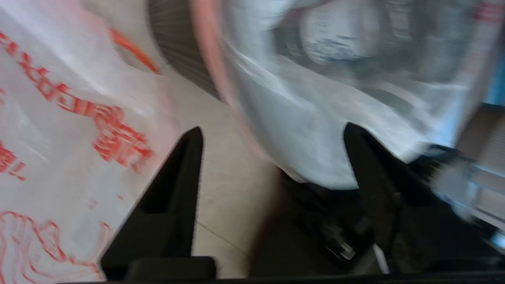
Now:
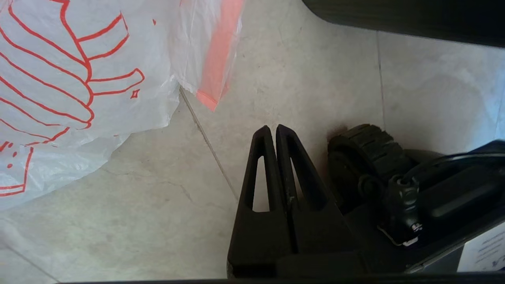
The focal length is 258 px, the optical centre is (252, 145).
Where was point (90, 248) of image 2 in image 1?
out of view
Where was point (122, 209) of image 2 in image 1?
out of view
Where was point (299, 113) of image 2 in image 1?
[248, 161]
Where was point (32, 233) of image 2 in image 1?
out of view
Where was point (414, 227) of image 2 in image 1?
[345, 244]
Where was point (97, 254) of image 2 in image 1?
out of view
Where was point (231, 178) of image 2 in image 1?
[213, 228]
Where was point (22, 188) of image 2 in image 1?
out of view
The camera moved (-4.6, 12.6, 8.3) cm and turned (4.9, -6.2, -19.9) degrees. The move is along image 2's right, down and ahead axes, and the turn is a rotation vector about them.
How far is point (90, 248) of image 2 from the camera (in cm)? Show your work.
In image 1: out of view, so can't triangulate
Depth by eye ≈ 39.7 cm
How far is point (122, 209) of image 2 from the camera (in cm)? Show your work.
In image 1: out of view, so can't triangulate
Depth by eye ≈ 38.3 cm
